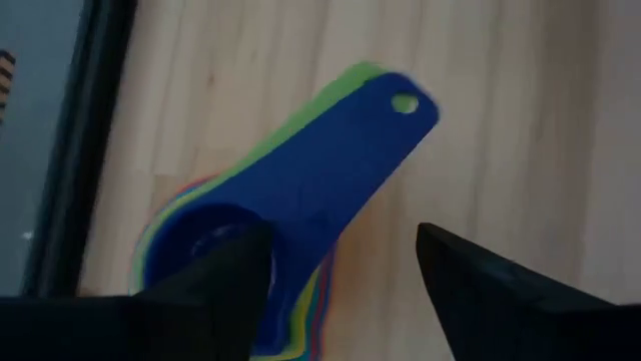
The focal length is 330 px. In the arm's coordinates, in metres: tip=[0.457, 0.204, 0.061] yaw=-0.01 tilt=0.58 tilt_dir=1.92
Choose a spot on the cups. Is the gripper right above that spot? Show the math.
Cups: pixel (299, 210)
Going straight down, the gripper lands at: (369, 241)
Error right in the image: about -0.015 m
Error up in the image: about 0.009 m
Image right, in the arm's axes = (cos(yaw), sin(yaw)) = (cos(-0.01), sin(-0.01)) = (1.000, -0.010)
Image up, in the arm's axes = (-sin(yaw), cos(yaw)) = (0.010, 1.000)
Move = error right * image right + error up * image up = -0.015 * (1.000, -0.010) + 0.009 * (0.010, 1.000) = (-0.015, 0.009) m
Target = tip + move = (0.457, 0.204) + (-0.015, 0.009) = (0.442, 0.213) m
Distance to move = sqrt((-0.015)^2 + 0.009^2) = 0.017 m
Lined up (within 0.02 m)? 0.017 < 0.02, so yes
